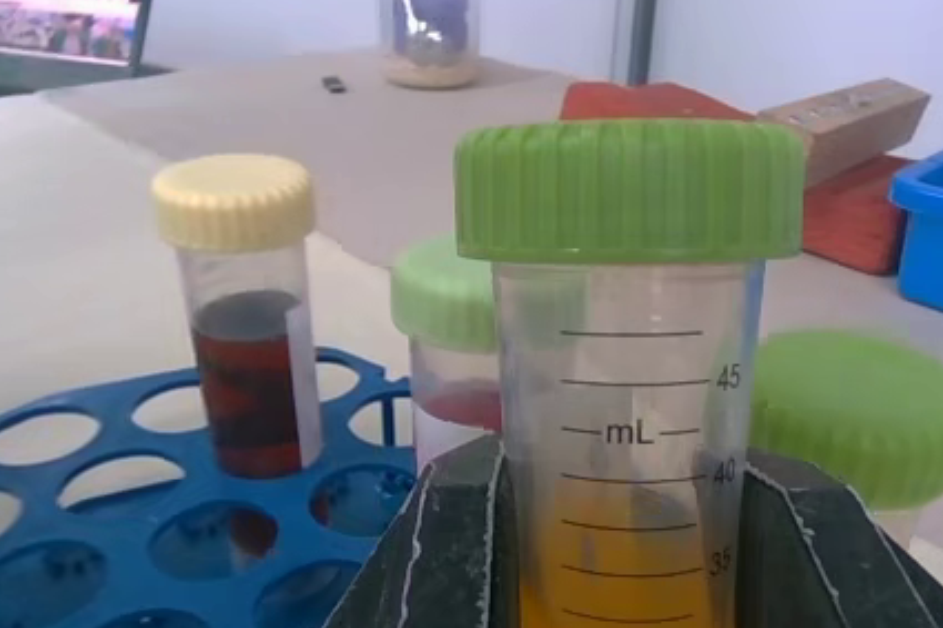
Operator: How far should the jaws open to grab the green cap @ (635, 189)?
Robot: 0.5 inches
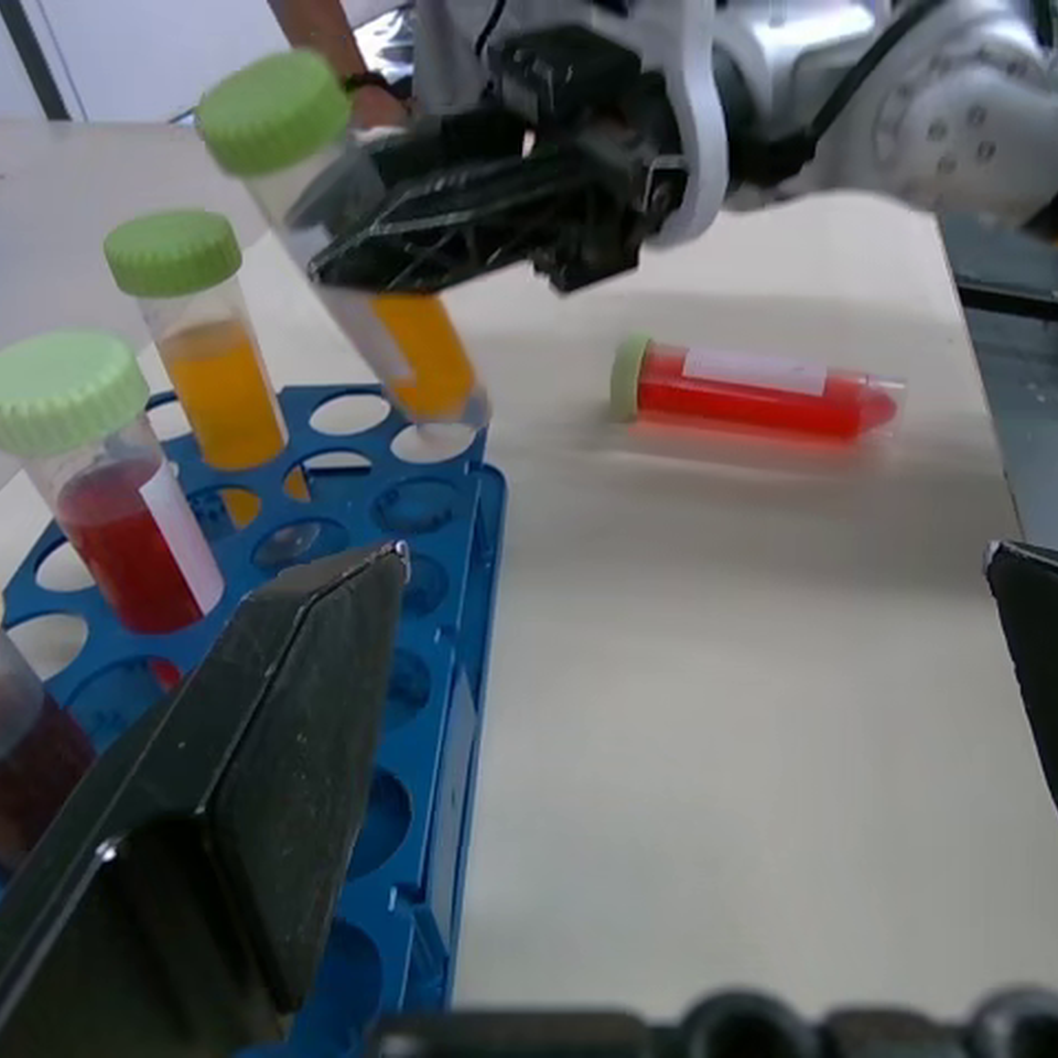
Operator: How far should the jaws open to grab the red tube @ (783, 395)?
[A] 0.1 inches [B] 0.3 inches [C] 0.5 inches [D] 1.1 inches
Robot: D
